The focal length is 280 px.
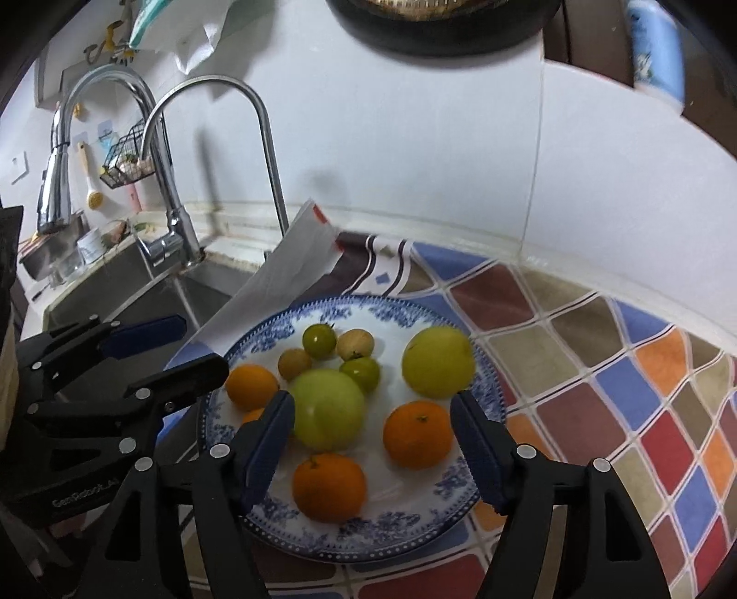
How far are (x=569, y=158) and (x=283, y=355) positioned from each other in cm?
29.4

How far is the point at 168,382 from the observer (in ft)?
0.315

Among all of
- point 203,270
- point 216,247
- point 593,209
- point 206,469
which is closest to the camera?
point 206,469

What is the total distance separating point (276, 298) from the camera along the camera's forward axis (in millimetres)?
266

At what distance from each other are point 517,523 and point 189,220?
529 millimetres

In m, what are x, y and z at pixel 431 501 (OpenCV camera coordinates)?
(0.033, 0.103, 0.133)

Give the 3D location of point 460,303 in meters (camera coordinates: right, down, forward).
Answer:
(0.088, -0.013, 0.275)

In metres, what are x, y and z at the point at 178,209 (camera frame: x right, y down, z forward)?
(-0.318, -0.177, 0.363)

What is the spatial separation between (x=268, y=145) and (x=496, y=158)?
0.207 m

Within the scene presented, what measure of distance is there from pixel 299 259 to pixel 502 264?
202 mm

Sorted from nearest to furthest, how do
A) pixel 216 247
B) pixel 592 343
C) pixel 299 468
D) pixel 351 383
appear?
pixel 299 468 → pixel 351 383 → pixel 592 343 → pixel 216 247

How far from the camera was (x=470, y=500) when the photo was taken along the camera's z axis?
0.420 feet

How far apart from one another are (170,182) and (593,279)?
0.581 meters

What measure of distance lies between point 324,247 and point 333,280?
0.131ft

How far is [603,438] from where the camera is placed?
14.8 cm

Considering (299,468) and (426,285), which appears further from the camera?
(426,285)

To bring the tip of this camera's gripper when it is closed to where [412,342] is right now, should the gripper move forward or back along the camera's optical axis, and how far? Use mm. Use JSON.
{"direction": "forward", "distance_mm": 58}

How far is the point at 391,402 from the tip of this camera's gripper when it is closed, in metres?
0.067

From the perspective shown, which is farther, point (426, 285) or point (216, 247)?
point (216, 247)

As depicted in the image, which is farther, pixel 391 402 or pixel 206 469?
pixel 391 402

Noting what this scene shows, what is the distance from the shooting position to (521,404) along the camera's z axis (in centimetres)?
18.3

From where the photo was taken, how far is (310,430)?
146mm

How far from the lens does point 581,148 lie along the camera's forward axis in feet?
0.532

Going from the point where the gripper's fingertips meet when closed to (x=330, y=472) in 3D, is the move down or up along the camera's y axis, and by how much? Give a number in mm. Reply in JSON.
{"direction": "down", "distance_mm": 41}

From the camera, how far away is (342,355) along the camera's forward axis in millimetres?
207

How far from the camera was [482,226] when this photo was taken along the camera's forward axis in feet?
0.866

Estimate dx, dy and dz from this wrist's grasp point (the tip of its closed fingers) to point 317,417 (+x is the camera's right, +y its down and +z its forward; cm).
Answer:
(-3.1, 1.8, 1.7)
